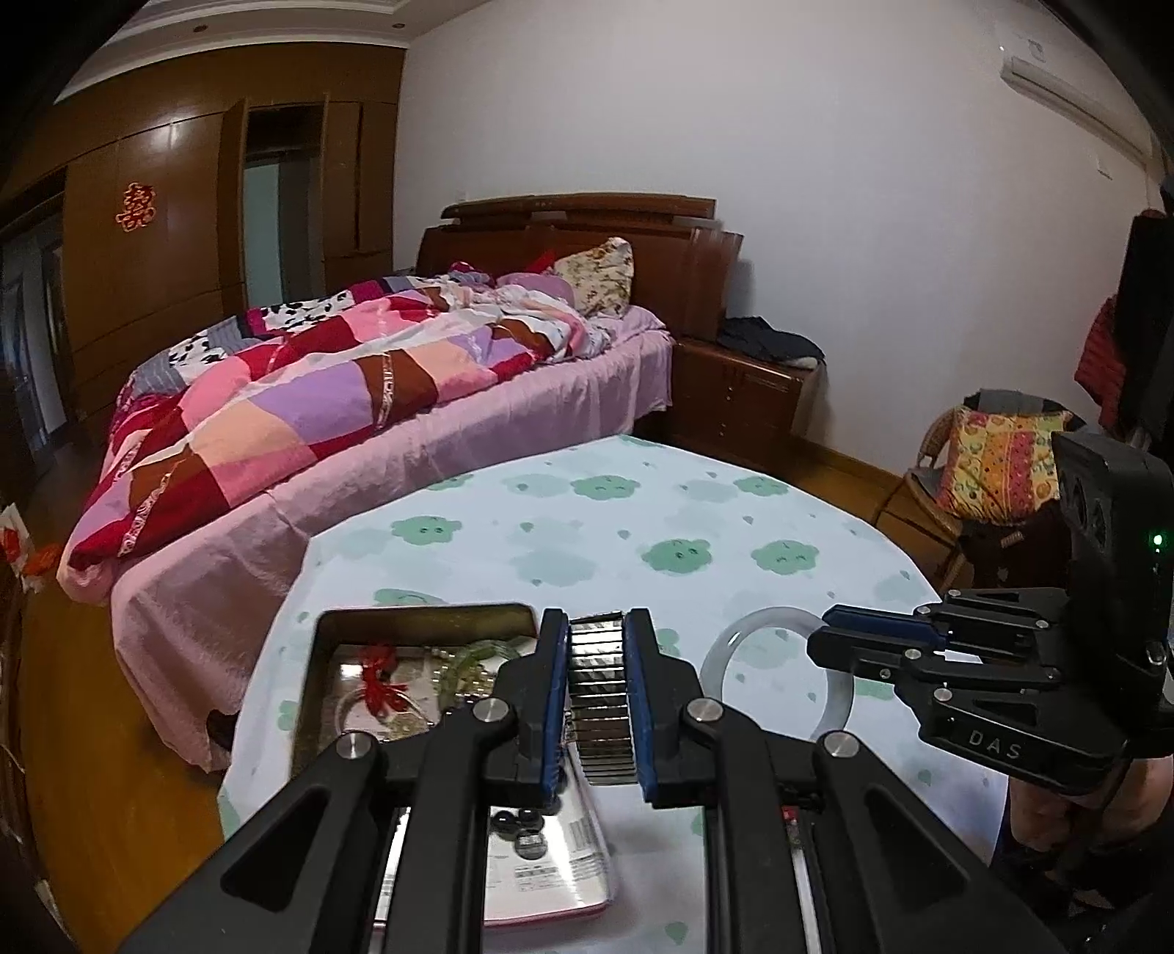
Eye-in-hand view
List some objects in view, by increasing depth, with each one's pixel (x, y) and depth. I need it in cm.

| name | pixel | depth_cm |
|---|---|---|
| red string tassel | [378, 663] | 26.5 |
| green bangle | [464, 659] | 26.7 |
| bed | [234, 652] | 62.0 |
| patchwork quilt | [230, 412] | 67.7 |
| wooden nightstand | [728, 405] | 163.4 |
| yellow patterned cushion | [600, 277] | 168.7 |

